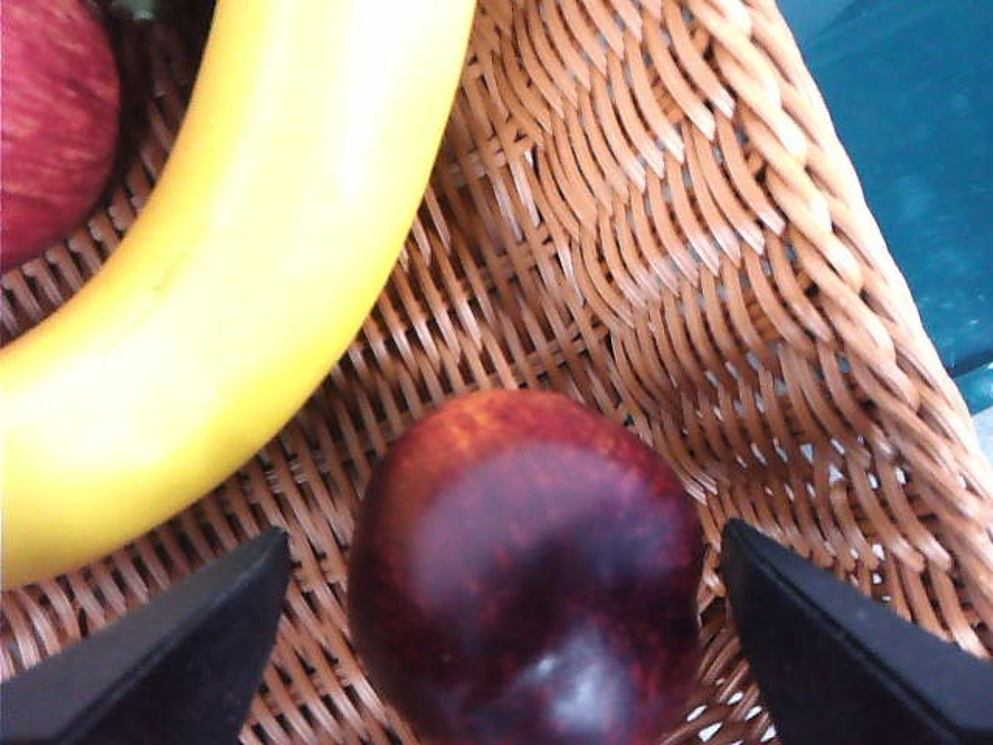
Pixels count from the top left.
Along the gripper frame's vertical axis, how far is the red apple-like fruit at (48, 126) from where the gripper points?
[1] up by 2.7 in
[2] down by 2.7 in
1
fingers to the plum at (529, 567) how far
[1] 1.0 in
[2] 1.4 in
1
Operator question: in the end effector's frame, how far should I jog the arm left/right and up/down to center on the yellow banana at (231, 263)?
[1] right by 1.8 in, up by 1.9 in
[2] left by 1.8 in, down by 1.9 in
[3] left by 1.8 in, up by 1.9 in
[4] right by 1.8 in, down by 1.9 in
3
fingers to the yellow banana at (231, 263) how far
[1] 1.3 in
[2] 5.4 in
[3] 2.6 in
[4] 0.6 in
3
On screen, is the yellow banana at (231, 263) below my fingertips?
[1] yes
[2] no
2
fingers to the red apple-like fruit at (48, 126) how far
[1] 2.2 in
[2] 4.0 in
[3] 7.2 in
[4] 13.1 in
2
